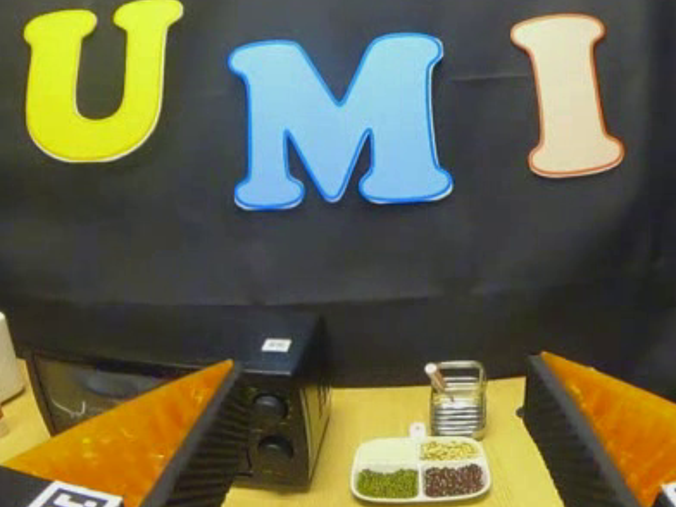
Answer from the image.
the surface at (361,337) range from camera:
865 mm
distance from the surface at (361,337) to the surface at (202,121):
466 mm
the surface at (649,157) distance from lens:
793 mm
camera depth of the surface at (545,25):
781 mm
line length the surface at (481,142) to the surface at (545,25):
254 mm
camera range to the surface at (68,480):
95 mm
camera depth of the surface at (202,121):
858 mm
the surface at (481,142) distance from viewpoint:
813 mm
